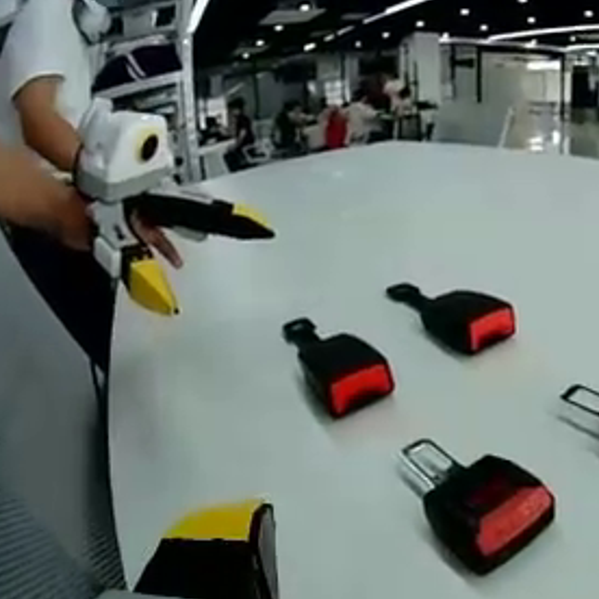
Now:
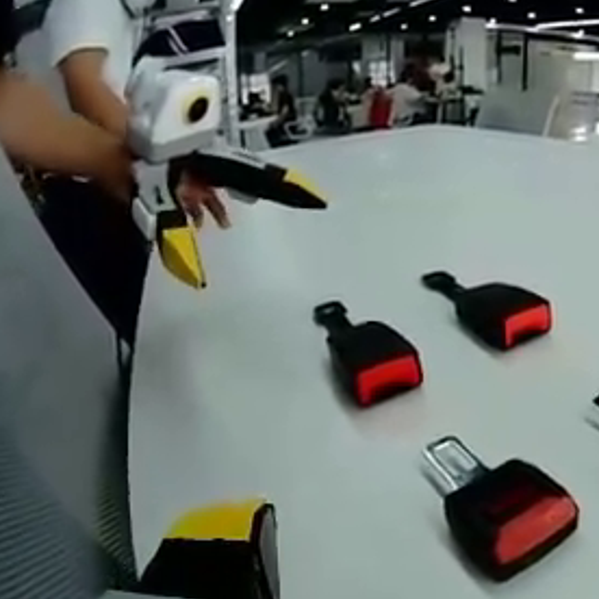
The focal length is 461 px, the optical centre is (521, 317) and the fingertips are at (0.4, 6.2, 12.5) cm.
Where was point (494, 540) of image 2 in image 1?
[475, 533]
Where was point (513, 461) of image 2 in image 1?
[487, 457]
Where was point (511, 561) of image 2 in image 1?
[492, 553]
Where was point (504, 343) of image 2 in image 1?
[470, 348]
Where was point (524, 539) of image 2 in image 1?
[503, 531]
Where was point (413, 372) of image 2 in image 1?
[384, 380]
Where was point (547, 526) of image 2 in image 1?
[525, 517]
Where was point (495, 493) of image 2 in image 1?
[473, 488]
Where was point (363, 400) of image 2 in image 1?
[337, 410]
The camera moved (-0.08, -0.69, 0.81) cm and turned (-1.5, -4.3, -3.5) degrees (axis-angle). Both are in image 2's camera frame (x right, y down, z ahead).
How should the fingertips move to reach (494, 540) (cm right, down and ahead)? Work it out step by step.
Same point in image 1: (475, 533)
Lens distortion: noticeable, but triangulation still works here
With the camera's turn undone = (475, 533) rotated by (1.5, 4.3, 3.5) degrees = (498, 515)
Parallax in y = 515 - 540 = -25 px
Pixels from centre = 515 - 317 = 198 px
Depth = (focal length × move down - pixels from centre × move ahead) / parallax = (461 × (-0.69) - 198 × 0.81) / (-25) = (-318.09 - 160.38) / (-25) = -478.47 / (-25) = 19.1 cm
Right of the camera ≈ -1.2 cm
Down from the camera ≈ 10.1 cm
Offset = (right, down, depth) - fingertips = (-1.2, 10.1, 19.1) - (0.4, 6.2, 12.5) = (-1.6, 3.9, 6.6) cm
Between the fingers? no
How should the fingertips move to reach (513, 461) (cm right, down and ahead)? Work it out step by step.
Same point in image 1: (487, 457)
Lens distortion: small
With the camera's turn undone = (487, 457) rotated by (1.5, 4.3, 3.5) degrees = (514, 442)
Parallax in y = 442 - 461 = -19 px
Pixels from centre = 442 - 317 = 125 px
Depth = (focal length × move down - pixels from centre × move ahead) / parallax = (461 × (-0.69) - 125 × 0.81) / (-19) = (-318.09 - 101.25) / (-19) = -419.34 / (-19) = 22.1 cm
Right of the camera ≈ -0.4 cm
Down from the camera ≈ 7.2 cm
Offset = (right, down, depth) - fingertips = (-0.4, 7.2, 22.1) - (0.4, 6.2, 12.5) = (-0.8, 1.0, 9.6) cm
Between the fingers? no
